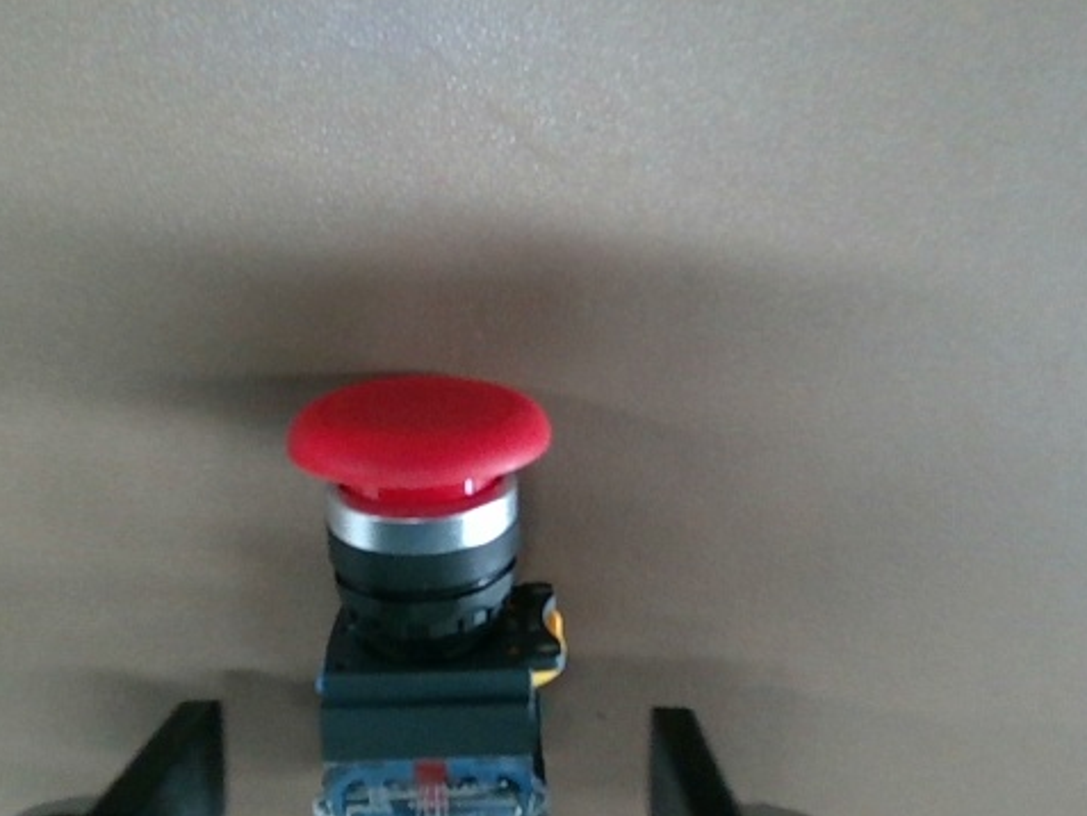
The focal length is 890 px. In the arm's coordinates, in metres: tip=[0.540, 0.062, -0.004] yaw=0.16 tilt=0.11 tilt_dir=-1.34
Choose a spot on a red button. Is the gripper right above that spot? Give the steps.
Red button: at (425, 623)
Spot straight below the gripper: (444, 741)
Offset right in the picture ≈ 0.000 m
Offset up in the picture ≈ 0.037 m
Picture right, in the arm's axes = (cos(yaw), sin(yaw)) = (cos(0.16), sin(0.16)) = (0.987, 0.159)
Picture up, in the arm's axes = (-sin(yaw), cos(yaw)) = (-0.159, 0.987)
Move = offset right × picture right + offset up × picture up = 0.000 × (0.987, 0.159) + 0.037 × (-0.159, 0.987) = (-0.006, 0.037) m
New position = tip + move = (0.540, 0.062) + (-0.006, 0.037) = (0.534, 0.099) m
Distance to move = √((-0.006)² + 0.037²) = 0.037 m
Lined up (within 0.02 m)? 0.037 ≥ 0.02, so no
